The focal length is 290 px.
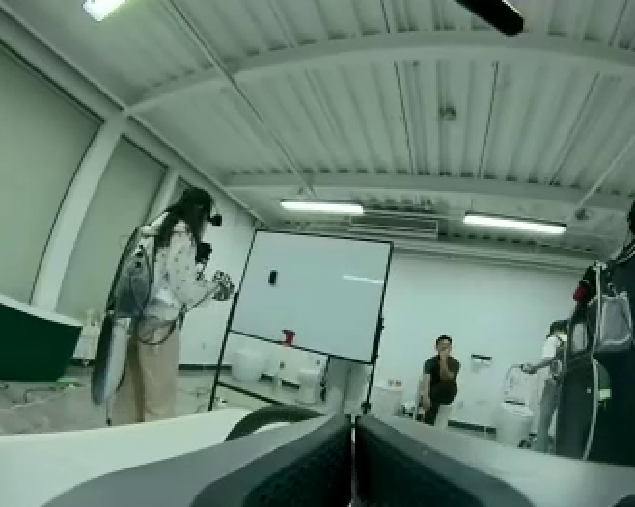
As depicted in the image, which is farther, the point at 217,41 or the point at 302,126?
the point at 302,126

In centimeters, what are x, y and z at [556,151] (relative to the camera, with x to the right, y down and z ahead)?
(315.4, -146.2, 307.8)

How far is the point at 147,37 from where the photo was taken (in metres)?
2.918

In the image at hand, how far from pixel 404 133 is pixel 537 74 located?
1.811 metres

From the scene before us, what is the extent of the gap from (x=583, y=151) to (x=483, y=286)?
3.134 meters

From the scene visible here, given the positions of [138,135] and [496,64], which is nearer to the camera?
[496,64]

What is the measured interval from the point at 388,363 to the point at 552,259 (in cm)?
398.5

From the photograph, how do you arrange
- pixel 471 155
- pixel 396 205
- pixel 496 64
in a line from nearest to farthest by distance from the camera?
1. pixel 496 64
2. pixel 471 155
3. pixel 396 205

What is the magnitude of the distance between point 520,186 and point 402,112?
2267mm

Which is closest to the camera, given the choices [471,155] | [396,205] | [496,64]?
[496,64]

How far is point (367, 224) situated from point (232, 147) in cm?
288.0

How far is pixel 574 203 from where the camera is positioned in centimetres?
350.4

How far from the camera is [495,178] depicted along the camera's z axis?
158.09 inches

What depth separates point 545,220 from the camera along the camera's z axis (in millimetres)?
4044

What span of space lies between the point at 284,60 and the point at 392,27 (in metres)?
1.165

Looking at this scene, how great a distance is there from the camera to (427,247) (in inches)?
220.29

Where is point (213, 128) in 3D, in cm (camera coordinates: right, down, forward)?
(-163.9, -195.6, 434.7)

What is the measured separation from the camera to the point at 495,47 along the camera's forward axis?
2.070 metres

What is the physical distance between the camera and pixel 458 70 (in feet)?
8.539

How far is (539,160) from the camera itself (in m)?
3.361

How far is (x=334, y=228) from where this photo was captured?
5992 mm

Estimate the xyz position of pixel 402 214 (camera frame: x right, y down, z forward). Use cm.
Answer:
(161.6, -76.1, 542.5)

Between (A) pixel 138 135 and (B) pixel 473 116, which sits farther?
(A) pixel 138 135
